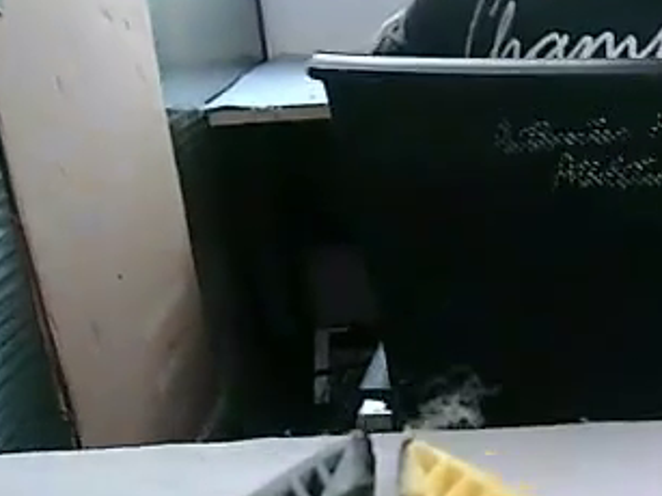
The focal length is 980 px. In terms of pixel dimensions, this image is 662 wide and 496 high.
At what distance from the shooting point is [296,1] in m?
1.941

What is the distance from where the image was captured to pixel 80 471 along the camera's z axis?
480 millimetres

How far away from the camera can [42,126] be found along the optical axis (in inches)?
41.08

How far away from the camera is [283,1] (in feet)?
6.387

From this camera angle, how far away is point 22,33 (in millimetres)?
1033

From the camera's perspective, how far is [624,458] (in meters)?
0.452
